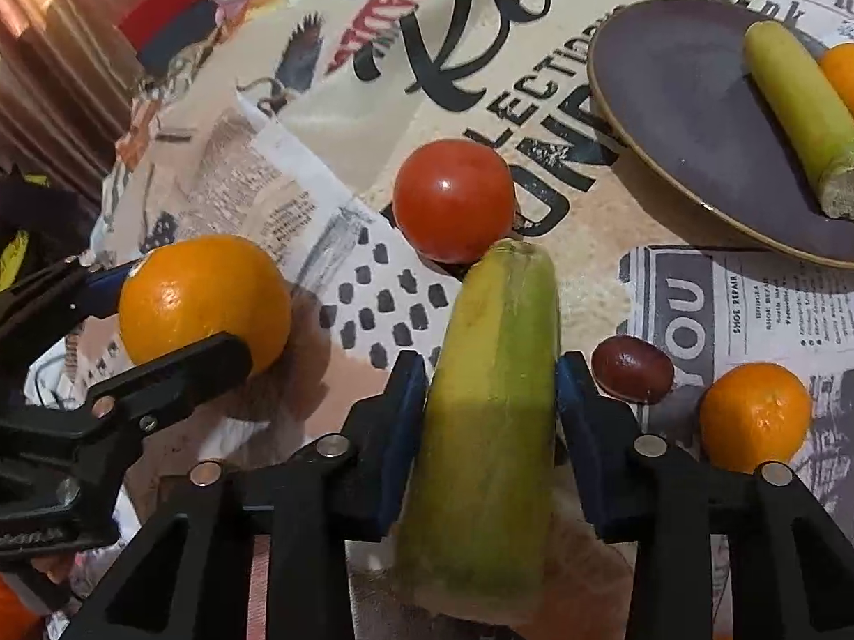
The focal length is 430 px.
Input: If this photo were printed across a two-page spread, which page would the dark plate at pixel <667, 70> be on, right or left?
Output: right
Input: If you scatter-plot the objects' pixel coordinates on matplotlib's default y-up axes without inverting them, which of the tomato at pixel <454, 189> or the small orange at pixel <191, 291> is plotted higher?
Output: the small orange
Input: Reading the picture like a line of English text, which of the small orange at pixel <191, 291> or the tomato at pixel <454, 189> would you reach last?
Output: the tomato
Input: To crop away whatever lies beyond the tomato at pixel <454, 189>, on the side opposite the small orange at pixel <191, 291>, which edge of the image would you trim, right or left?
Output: right
